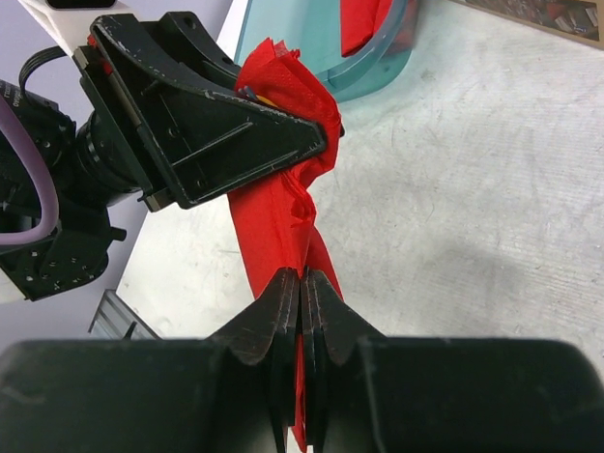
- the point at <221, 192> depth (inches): 8
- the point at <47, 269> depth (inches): 11
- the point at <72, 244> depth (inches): 10
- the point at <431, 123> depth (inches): 16
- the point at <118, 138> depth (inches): 8
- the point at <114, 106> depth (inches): 8
